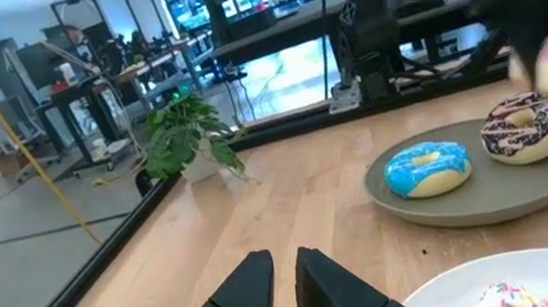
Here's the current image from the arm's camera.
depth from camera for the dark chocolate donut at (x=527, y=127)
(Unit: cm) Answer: Along the camera's viewing axis, the dark chocolate donut at (x=527, y=127) is 41.7 cm out.
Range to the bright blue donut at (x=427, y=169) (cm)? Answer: The estimated depth of the bright blue donut at (x=427, y=169) from the camera is 41.4 cm.
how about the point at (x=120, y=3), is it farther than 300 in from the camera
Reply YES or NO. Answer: NO
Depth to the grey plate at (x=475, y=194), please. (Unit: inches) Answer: The grey plate at (x=475, y=194) sits 15.7 in from the camera.
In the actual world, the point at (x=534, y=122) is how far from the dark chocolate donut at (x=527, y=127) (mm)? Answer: The distance separating the point at (x=534, y=122) and the dark chocolate donut at (x=527, y=127) is roughly 7 mm.
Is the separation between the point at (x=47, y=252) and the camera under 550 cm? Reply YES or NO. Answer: YES
